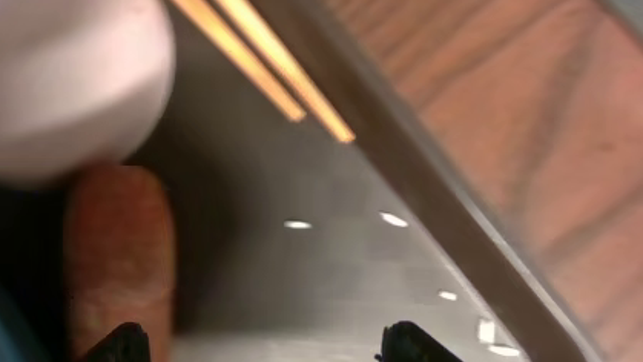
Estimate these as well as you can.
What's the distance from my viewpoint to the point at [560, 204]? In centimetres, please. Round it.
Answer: 17 cm
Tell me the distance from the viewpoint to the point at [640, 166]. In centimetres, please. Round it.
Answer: 17 cm
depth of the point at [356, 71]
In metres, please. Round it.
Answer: 0.14 m
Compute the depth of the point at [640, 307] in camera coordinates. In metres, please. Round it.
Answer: 0.17 m
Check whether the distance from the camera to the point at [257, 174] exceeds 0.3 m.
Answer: no
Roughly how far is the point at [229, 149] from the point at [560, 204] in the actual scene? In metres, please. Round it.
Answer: 0.10 m
